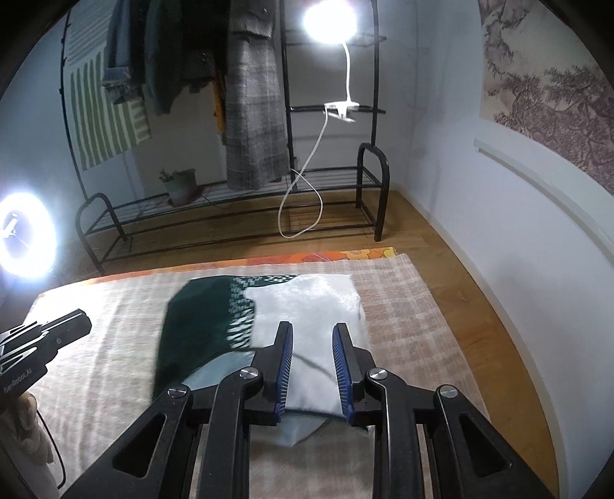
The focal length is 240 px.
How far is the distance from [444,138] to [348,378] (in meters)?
1.144

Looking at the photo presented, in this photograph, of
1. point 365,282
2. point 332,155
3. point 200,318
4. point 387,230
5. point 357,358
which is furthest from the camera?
point 332,155

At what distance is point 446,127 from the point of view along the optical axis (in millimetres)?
780

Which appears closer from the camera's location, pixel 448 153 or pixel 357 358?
pixel 357 358

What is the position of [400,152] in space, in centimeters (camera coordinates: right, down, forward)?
(54.3, -67.5, 120.1)

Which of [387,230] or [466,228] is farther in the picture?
[387,230]

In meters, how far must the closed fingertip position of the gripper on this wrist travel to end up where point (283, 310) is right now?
0.156

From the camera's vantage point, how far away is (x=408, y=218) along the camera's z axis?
1143mm

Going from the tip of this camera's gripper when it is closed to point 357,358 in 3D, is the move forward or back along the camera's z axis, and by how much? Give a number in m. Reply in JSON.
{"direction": "back", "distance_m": 0.039}

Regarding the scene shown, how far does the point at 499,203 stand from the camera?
0.591 m

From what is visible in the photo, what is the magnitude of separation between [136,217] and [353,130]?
1.211 metres

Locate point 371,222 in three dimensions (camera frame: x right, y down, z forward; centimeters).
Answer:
(30.3, -21.4, 108.9)

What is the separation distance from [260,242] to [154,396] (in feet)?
2.776

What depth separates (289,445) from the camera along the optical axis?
0.660 ft

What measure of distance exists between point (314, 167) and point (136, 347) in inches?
49.20

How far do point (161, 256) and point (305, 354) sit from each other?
3.300 ft

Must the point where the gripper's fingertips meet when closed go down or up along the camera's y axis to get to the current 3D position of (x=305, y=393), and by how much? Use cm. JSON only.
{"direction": "down", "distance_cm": 8.8}

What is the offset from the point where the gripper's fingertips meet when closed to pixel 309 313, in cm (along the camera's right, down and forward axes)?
(0.1, 2.0, 14.9)

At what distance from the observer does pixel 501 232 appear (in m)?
0.610

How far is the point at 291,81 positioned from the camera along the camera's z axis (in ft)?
2.964

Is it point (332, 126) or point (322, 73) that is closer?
point (322, 73)

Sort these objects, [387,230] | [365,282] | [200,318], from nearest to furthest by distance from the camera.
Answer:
[200,318] < [365,282] < [387,230]

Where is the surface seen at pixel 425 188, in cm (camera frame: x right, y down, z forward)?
(62.6, -41.6, 109.4)

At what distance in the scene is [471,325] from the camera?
64.6 cm

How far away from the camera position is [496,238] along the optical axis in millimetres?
641

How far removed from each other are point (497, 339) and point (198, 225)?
1.407 m

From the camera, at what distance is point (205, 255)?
95.4 centimetres
